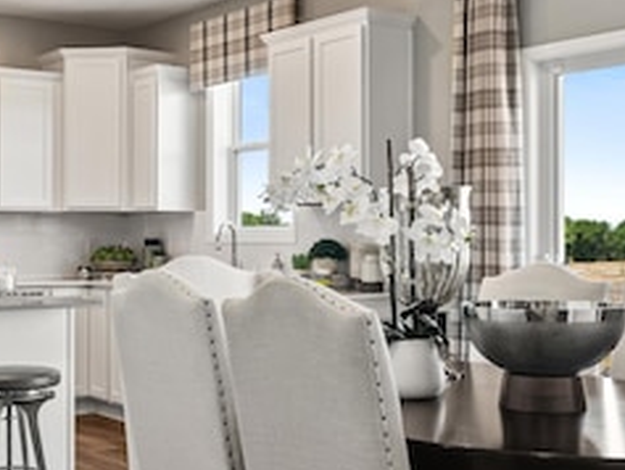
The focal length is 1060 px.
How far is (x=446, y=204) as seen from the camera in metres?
2.48

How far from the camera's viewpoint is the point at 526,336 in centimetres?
233

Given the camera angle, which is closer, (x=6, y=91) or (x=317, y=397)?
(x=317, y=397)

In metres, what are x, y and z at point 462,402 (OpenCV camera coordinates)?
(0.34, 0.38, 2.44)

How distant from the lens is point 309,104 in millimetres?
5495

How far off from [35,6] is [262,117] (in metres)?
1.76

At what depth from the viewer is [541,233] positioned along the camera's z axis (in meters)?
4.82

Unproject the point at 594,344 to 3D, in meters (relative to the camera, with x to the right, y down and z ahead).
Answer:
(0.61, 0.24, 2.32)

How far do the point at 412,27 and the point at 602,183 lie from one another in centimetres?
126

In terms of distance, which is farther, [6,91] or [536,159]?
[6,91]

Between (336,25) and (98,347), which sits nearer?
(336,25)

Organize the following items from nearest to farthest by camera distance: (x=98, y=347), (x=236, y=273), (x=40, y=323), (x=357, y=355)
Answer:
(x=357, y=355) < (x=236, y=273) < (x=40, y=323) < (x=98, y=347)

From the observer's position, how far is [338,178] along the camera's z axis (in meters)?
2.45

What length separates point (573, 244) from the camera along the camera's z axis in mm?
4740

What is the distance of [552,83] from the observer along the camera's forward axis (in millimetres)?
4816

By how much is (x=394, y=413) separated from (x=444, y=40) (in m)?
3.48

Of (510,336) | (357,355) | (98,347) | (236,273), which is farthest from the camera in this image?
(98,347)

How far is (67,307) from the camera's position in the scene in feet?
15.2

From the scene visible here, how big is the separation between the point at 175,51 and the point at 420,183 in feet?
16.7

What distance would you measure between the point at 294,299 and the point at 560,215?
9.80ft

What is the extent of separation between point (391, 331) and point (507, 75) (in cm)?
254

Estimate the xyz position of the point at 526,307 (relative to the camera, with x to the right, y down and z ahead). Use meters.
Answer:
(0.46, 0.16, 2.30)

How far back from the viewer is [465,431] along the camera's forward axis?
208cm
